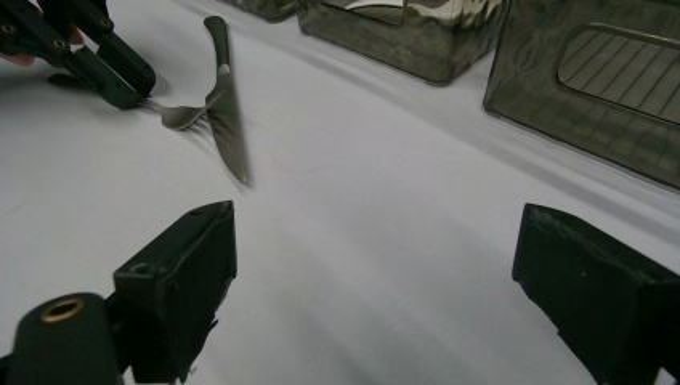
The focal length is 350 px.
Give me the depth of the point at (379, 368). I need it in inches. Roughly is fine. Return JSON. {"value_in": 5}
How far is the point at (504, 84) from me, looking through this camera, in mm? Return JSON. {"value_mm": 191}
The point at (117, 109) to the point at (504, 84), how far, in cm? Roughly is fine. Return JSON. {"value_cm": 26}
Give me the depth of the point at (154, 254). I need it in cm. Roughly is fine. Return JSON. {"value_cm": 7}
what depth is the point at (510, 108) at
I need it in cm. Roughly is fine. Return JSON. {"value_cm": 20}
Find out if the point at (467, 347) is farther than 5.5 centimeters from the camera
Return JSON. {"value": true}
